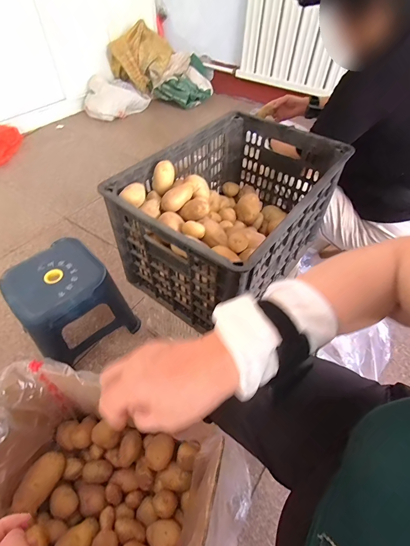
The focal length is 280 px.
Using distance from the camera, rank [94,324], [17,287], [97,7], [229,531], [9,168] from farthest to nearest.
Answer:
[97,7] > [9,168] > [94,324] > [17,287] > [229,531]

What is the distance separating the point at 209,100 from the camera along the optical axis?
2124 mm

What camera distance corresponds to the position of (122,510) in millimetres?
590

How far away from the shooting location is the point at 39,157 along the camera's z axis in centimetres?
157.2

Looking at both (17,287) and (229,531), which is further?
(17,287)

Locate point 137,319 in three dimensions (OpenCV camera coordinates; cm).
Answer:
(-22.5, 15.6, 93.8)

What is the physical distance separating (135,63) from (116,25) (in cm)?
30.1

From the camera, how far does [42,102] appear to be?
5.842ft

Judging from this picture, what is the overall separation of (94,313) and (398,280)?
895 millimetres

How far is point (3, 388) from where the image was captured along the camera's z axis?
0.49m

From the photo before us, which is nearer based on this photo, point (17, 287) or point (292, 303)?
point (292, 303)

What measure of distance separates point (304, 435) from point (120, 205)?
467 millimetres

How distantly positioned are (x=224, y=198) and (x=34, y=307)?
55.0 cm

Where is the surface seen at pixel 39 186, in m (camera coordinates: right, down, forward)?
(-0.830, -0.436, 1.415)

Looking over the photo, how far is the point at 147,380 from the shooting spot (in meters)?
0.24

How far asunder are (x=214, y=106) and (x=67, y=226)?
4.950ft

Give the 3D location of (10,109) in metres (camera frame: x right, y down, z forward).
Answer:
(-1.159, -0.974, 1.681)

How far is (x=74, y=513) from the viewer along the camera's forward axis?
600 millimetres

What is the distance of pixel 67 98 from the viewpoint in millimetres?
1879

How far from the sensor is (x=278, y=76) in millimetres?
1900

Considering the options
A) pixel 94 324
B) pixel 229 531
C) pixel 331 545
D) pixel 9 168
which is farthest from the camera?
pixel 9 168

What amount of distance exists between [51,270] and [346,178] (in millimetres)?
843

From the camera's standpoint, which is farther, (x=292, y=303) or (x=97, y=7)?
(x=97, y=7)
